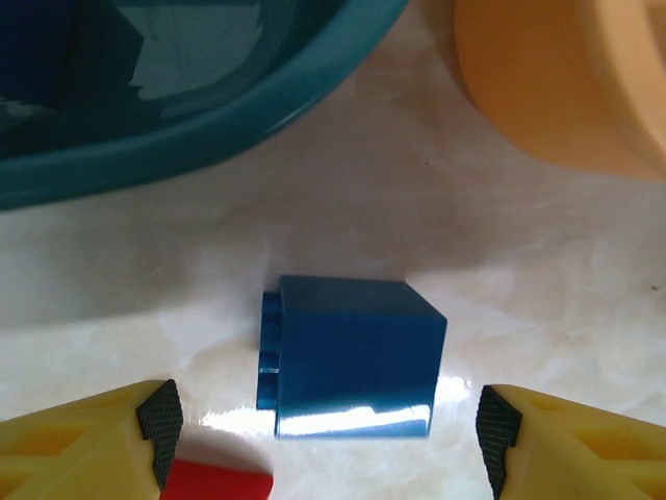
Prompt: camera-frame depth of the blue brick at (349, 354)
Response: The camera is 93 mm from the blue brick at (349, 354).

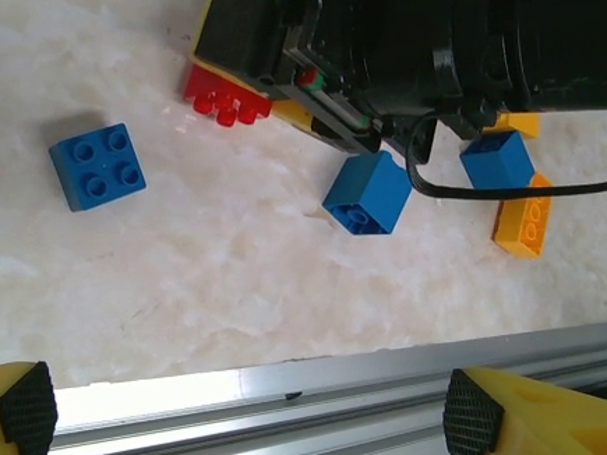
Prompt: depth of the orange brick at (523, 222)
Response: The camera is 431 mm from the orange brick at (523, 222).

